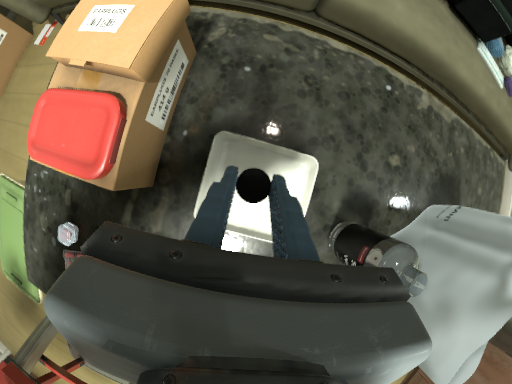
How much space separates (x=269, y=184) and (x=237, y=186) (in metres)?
0.029

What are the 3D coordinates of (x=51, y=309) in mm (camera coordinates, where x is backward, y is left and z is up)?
(-34, 56, -32)

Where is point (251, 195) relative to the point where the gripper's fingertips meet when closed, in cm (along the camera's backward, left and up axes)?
(0.9, 0.2, -1.3)

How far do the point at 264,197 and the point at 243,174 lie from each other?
0.028 m

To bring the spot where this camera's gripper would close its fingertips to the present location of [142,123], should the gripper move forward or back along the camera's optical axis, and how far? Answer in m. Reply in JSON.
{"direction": "forward", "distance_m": 0.022}

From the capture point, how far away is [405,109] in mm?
342

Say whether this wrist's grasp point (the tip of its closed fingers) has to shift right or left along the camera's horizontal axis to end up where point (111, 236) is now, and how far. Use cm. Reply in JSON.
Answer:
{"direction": "left", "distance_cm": 5.2}

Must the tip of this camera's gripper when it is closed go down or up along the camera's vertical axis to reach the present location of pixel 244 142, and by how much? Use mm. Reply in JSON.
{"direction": "up", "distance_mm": 65}

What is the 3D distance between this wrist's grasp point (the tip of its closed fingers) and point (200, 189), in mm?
127

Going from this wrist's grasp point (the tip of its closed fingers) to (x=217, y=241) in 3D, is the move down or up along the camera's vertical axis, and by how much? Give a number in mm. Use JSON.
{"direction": "down", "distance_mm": 33}

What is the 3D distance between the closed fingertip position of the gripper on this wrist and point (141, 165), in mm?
161

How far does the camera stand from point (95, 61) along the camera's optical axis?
15.1 centimetres

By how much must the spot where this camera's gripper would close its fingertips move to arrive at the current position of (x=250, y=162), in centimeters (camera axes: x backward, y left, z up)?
(-12.1, 0.6, 3.5)

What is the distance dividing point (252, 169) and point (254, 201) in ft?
0.096

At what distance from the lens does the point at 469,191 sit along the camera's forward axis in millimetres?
368

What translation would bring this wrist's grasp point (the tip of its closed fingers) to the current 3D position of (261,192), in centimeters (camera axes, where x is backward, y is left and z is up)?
(0.9, -0.7, -1.0)

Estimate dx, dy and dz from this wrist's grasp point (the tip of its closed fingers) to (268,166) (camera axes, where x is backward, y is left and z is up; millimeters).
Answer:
(-123, -21, 29)

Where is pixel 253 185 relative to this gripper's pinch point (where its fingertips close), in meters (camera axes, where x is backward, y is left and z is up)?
(0.010, 0.000, -0.004)

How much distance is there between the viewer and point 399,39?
1.560 ft

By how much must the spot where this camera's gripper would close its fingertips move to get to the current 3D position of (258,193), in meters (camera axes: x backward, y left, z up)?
(0.009, -0.004, -0.011)
